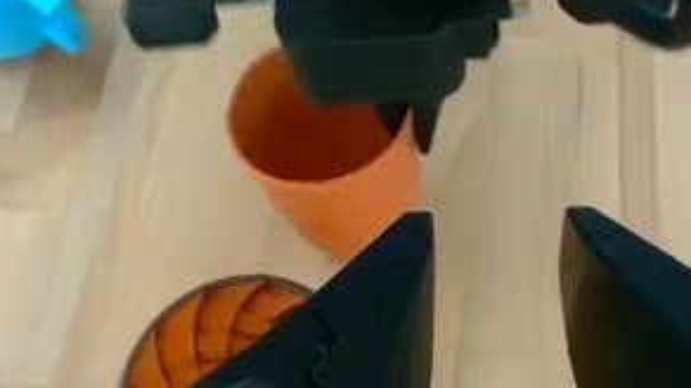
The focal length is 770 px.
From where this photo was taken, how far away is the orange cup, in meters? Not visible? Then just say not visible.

approx. 0.371 m

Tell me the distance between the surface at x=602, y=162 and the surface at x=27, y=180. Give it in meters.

approx. 0.353 m

